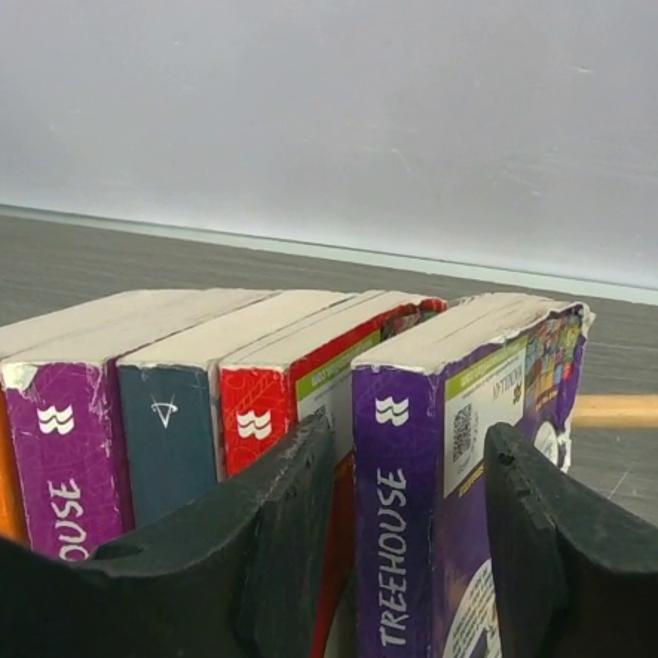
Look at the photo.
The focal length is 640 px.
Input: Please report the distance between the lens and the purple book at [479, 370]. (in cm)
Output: 14.7 cm
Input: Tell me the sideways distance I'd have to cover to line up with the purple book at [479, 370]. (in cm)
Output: 1.7 cm right
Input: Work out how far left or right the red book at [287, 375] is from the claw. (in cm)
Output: 2.4 cm left
